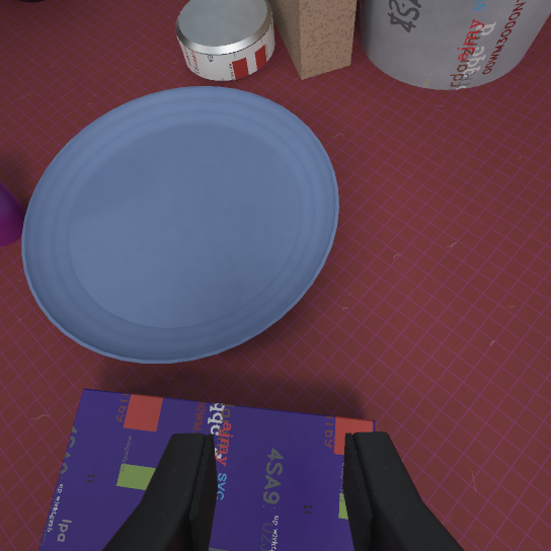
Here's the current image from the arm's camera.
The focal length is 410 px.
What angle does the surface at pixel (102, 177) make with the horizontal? 0 degrees
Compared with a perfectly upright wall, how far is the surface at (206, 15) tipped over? 90 degrees
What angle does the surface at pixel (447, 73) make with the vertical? 4 degrees
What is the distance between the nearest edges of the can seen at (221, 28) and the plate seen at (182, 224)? 20 mm
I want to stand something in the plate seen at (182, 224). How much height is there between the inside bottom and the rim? 15 mm
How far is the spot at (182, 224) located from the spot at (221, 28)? 174 mm
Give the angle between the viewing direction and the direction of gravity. 25 degrees
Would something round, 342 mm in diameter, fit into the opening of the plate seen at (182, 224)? no
